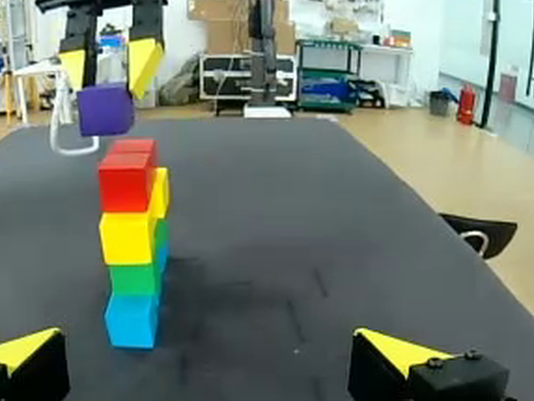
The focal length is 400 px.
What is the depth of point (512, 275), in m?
1.45
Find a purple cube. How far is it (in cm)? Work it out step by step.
Location: (103, 107)
Endpoints: (105, 84), (105, 137)
Size in the image = 137 - 84 = 53 px
Actual size ≈ 3.3 cm
Distance from the camera = focal length × actual size / size in the image = 400 × 3.3 / 53 = 24.9 cm
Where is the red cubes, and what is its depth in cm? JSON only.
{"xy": [127, 176], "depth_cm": 23.6}
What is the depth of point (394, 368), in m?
0.08
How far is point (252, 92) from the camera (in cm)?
282.1
